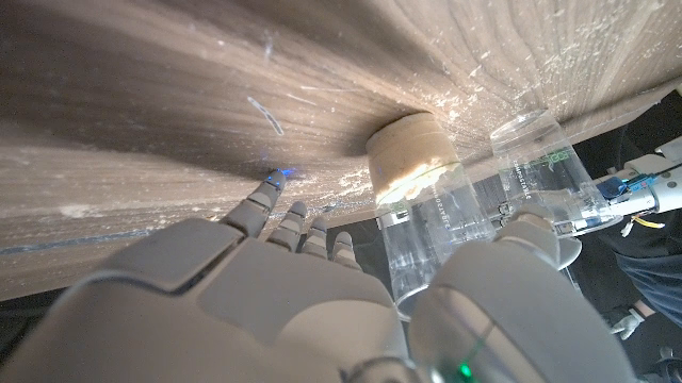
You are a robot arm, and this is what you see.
Give me the direct distance from the spot at pixel (76,100) to the spot at pixel (621,64). (Unit: meters)

It's about 0.376 metres.

Camera-wise, the spot at pixel (259,88) or the spot at pixel (621,64), which is closer?

The nearer one is the spot at pixel (259,88).

The spot at pixel (546,138): less than 0.15 metres from camera?

No.

Give an estimate of the distance between the spot at pixel (259,88) and the spot at pixel (210,79). (Unit: meters)

I'd say 0.019 metres.

For the spot at pixel (91,195) and the spot at pixel (76,100), whose distance to the camera is larger?

Probably the spot at pixel (91,195).

The spot at pixel (85,198) from the spot at pixel (91,195), distance? (Unit: meters)

About 0.005 metres, straight-line.

Find the distance between the spot at pixel (210,79) and the camera. (Unit: meters)

It's about 0.090 metres away.

